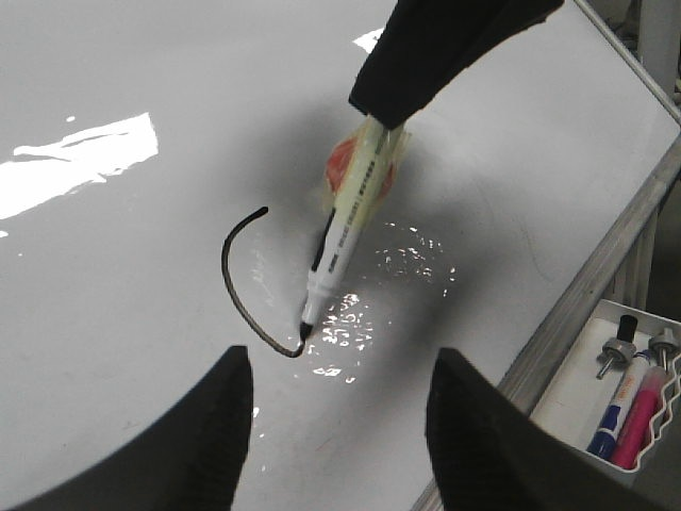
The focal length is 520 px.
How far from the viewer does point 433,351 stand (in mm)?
261

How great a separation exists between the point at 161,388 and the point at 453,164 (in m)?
0.22

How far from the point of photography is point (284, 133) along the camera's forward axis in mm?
275

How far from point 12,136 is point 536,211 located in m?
0.30

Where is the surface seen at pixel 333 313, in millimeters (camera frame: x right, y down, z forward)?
(-3, 37, 242)

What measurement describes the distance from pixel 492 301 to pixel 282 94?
0.540ft

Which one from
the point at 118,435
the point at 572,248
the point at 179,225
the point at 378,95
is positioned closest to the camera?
the point at 118,435

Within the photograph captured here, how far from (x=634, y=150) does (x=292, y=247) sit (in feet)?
1.25

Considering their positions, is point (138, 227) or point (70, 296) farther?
point (138, 227)

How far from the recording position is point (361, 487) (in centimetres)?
21.3

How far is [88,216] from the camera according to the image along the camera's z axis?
0.672ft

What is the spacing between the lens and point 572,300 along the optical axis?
0.33 metres

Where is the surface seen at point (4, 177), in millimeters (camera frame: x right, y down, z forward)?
(-124, -21, 195)

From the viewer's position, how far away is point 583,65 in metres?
0.50

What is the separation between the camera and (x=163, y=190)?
225mm

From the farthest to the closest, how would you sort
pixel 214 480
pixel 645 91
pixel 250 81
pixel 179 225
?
pixel 645 91
pixel 250 81
pixel 179 225
pixel 214 480

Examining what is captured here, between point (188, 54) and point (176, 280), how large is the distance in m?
0.12

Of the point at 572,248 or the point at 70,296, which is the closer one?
the point at 70,296

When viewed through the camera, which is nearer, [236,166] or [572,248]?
[236,166]

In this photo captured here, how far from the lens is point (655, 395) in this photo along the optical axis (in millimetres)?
457

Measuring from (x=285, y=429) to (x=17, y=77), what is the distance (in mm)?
178

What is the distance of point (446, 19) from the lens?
0.604ft

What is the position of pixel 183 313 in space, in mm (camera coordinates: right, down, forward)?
(-62, 31, 207)
